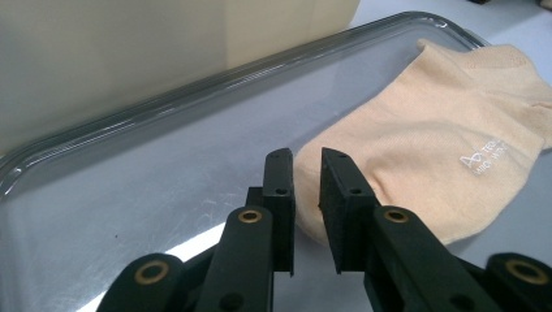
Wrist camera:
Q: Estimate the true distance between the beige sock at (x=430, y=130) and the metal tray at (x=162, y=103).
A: 13.2 centimetres
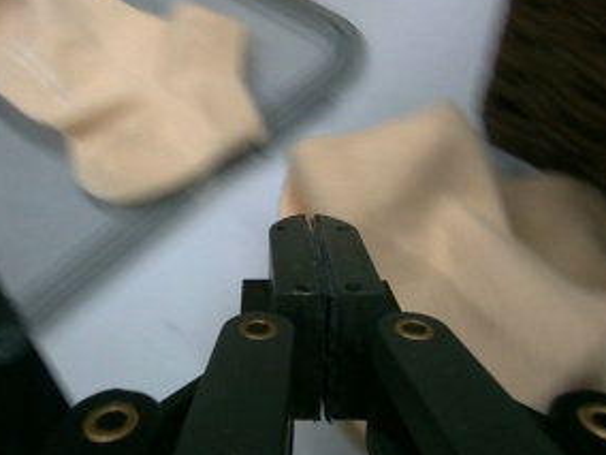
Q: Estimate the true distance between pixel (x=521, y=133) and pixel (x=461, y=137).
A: 3.1 centimetres
